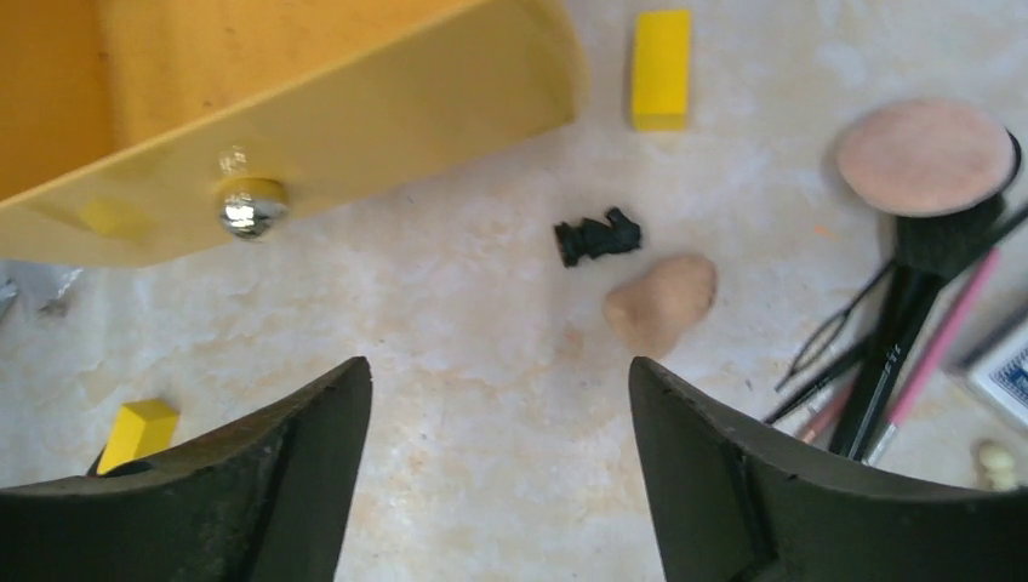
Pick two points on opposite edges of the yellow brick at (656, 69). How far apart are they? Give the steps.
Physical size: about 2.5 cm
Edges: (633, 69), (687, 71)
Size in the image = sqrt((687 - 633)^2 + (71 - 69)^2) = 54 px
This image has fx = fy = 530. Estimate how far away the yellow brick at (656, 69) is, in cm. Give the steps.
Distance = focal length * physical size / size in the image = 530 * 2.5 / 54 = 24.5 cm
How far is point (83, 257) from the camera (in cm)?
20.5
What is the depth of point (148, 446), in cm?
33.9
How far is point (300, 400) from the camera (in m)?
0.106
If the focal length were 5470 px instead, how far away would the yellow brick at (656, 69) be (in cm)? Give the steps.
Distance = focal length * physical size / size in the image = 5470 * 2.5 / 54 = 253.2 cm
